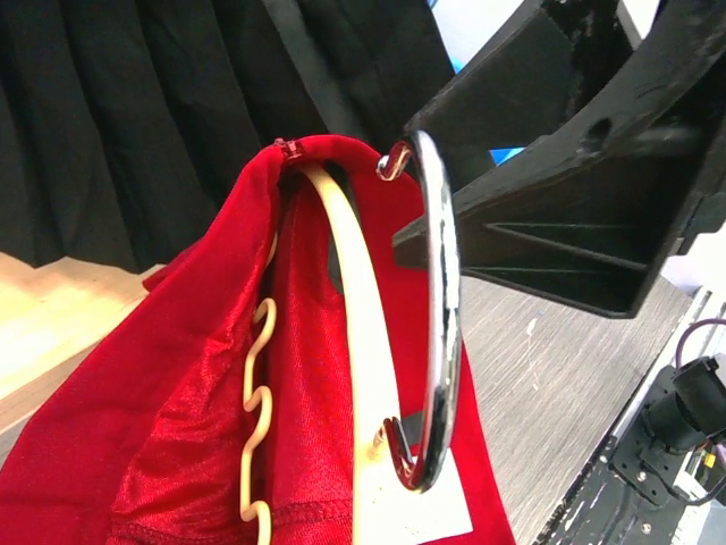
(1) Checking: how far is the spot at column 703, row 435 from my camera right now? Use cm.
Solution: 50.1 centimeters or so.
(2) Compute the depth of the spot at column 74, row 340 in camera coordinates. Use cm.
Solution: Depth: 45.7 centimeters.
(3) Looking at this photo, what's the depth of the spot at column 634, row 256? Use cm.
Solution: Around 13.5 centimeters.
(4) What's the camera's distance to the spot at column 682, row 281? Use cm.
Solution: I'd estimate 60.8 centimeters.
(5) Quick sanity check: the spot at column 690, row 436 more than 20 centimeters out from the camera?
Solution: Yes
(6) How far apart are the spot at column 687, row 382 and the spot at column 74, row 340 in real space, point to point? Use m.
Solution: Around 0.617 meters, point to point.
